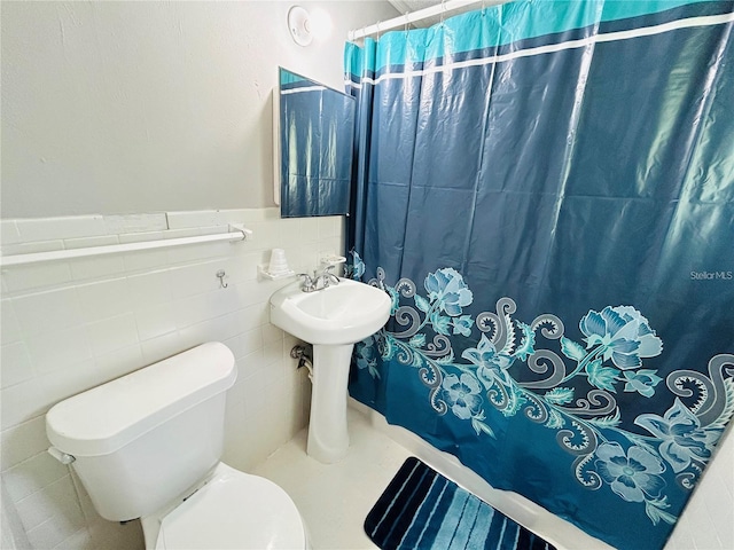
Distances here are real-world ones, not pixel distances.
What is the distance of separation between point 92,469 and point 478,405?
1.29m

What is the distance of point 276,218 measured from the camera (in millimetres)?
1183

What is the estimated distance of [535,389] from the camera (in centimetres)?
113

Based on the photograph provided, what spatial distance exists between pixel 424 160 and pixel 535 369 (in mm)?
944

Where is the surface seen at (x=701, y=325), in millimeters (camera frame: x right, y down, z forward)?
(976, 149, 854)

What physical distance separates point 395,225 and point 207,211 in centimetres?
78

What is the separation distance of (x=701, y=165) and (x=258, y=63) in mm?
1371

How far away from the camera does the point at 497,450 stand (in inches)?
49.8

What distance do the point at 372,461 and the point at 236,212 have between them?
4.51 ft

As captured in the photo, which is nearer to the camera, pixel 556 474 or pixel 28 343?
pixel 28 343

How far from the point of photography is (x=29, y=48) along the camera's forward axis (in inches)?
24.3

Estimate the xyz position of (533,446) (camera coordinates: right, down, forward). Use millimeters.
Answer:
(670, 688, 1175)

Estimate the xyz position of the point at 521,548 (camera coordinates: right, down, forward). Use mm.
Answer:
(628, 1114, 1191)

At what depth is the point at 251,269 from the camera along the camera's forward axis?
1.15m

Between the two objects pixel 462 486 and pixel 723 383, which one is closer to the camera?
pixel 723 383

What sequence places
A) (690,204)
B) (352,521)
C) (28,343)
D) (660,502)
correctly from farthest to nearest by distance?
(352,521) → (660,502) → (690,204) → (28,343)

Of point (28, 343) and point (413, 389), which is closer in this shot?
point (28, 343)

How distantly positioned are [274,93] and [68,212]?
0.72 metres

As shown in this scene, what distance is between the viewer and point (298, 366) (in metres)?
1.48

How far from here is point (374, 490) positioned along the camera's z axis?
1.38 meters

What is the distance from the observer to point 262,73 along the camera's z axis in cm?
102

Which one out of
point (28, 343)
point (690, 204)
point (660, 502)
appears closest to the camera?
point (28, 343)

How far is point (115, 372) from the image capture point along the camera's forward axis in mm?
849
